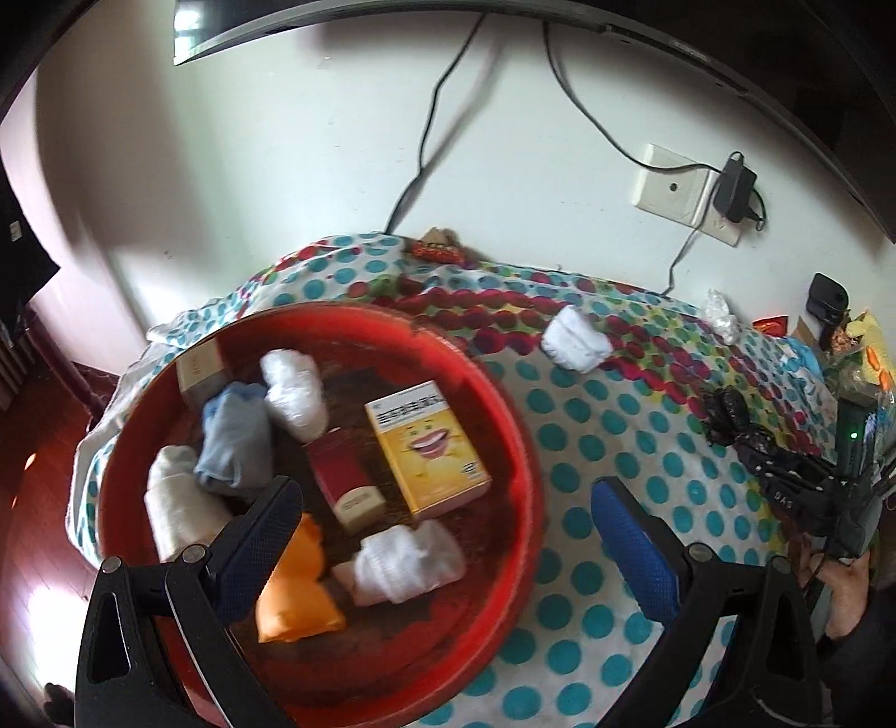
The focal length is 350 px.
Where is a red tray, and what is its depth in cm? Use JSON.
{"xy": [387, 671], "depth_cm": 14.7}
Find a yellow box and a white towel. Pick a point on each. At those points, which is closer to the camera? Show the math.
Yellow box: at (440, 474), depth ≈ 20.5 cm
White towel: at (185, 514), depth ≈ 15.1 cm
Comparison: 15.1 < 20.5
Closer to the camera: white towel
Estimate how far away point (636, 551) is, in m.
0.074
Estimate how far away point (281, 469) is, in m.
0.228
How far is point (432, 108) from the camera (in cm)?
27.5
